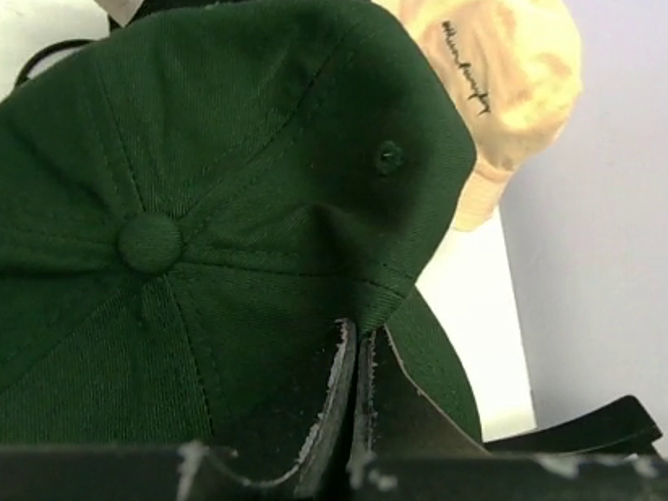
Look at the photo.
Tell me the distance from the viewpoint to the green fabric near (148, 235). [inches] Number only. 7
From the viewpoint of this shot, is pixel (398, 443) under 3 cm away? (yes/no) No
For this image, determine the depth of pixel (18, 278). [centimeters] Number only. 17
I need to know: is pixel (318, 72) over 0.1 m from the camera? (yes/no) Yes
